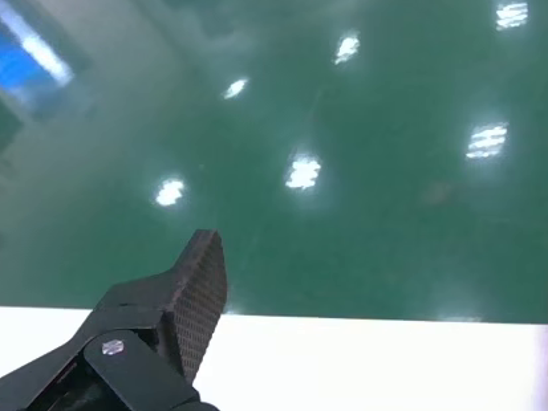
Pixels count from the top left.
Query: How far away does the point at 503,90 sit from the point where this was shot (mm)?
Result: 1572 mm
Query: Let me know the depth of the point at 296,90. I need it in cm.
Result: 216.0 cm
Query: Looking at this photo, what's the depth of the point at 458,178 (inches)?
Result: 58.0 in
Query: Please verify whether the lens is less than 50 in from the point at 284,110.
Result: No
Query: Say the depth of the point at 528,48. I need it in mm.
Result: 1616 mm
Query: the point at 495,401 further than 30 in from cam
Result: No
